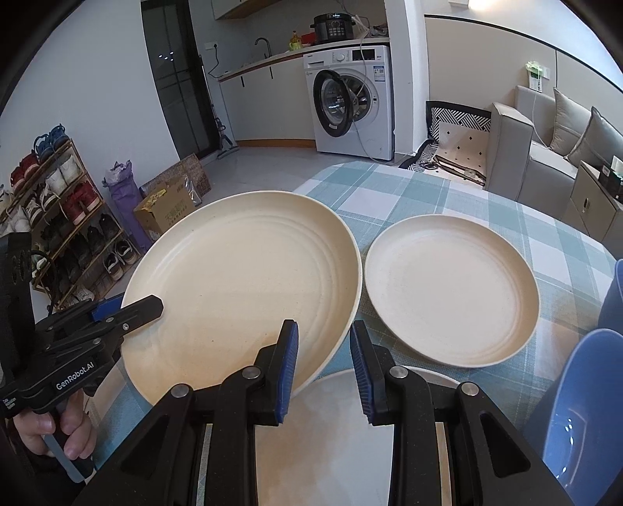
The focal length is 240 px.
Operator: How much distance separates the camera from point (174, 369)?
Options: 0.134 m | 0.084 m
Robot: 0.134 m
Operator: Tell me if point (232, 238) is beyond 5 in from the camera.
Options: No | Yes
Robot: Yes
